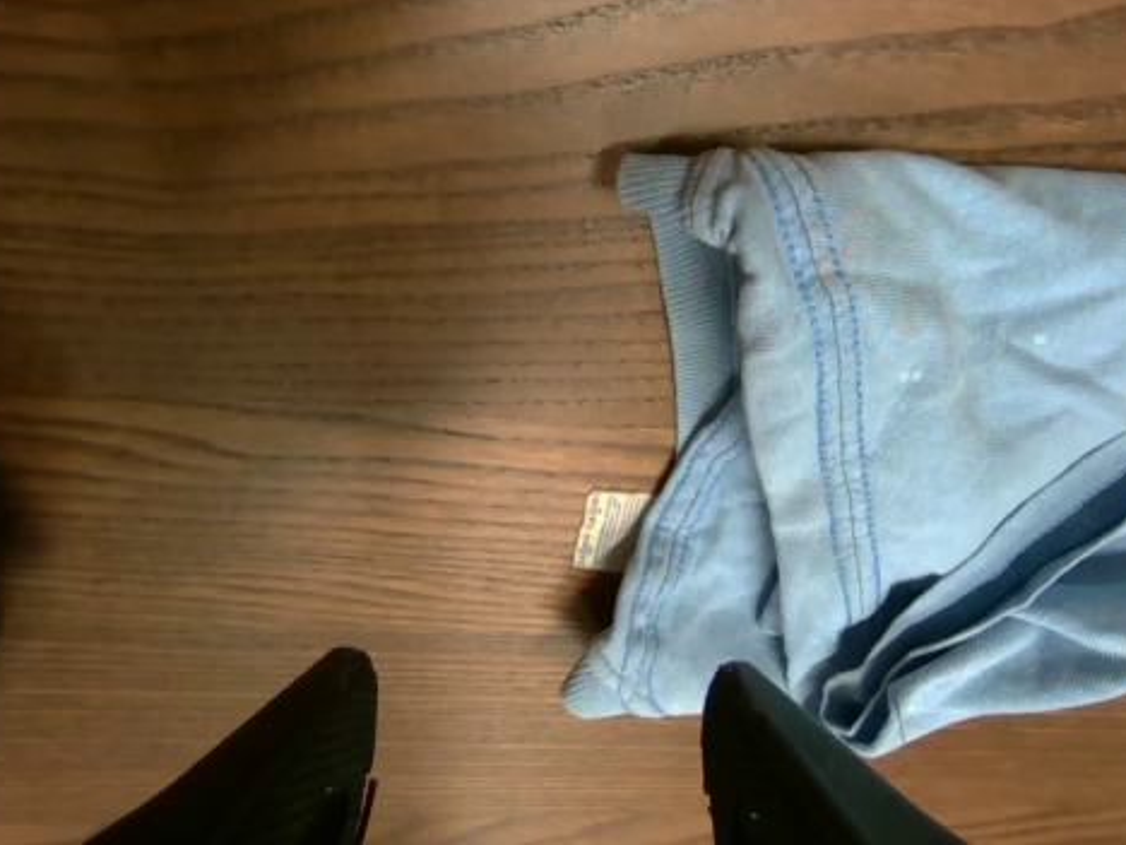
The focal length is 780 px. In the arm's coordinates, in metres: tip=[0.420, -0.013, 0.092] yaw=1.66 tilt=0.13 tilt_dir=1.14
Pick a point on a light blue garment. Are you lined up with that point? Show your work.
Light blue garment: pixel (980, 521)
Going straight down, the gripper lands at: (496, 348)
Gap right in the image ~ 0.134 m
Gap up in the image ~ -0.056 m
Image right, in the arm's axes = (cos(yaw), sin(yaw)) = (cos(1.66), sin(1.66)) = (-0.089, 0.996)
Image up, in the arm's axes = (-sin(yaw), cos(yaw)) = (-0.996, -0.089)
Move = gap right * image right + gap up * image up = 0.134 * (-0.089, 0.996) + (-0.056) * (-0.996, -0.089) = (0.044, 0.138) m
New position = tip + move = (0.420, -0.013) + (0.044, 0.138) = (0.464, 0.125) m
Length of the move = sqrt(0.044**2 + 0.138**2) = 0.145 m
Lined up (within 0.02 m)? 0.145 >= 0.02, so no
